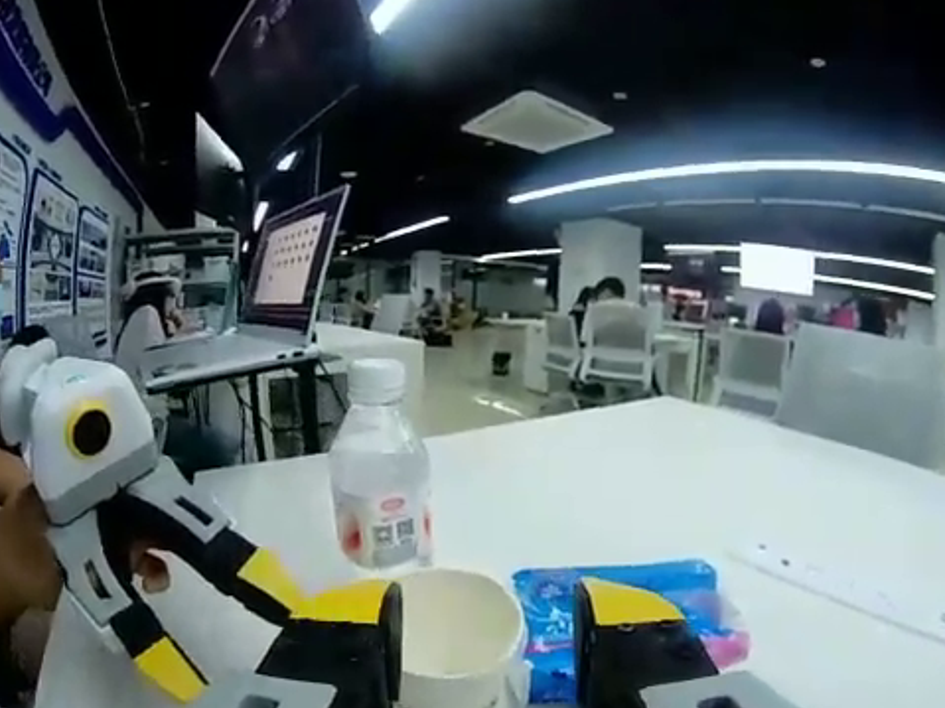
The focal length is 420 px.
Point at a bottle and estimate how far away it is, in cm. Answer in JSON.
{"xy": [379, 468], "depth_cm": 21.6}
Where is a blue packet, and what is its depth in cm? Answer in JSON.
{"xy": [551, 626], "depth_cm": 19.8}
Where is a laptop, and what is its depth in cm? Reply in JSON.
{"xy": [281, 284], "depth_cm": 61.7}
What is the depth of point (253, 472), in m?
0.473
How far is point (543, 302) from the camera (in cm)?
505.1
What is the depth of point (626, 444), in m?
0.642
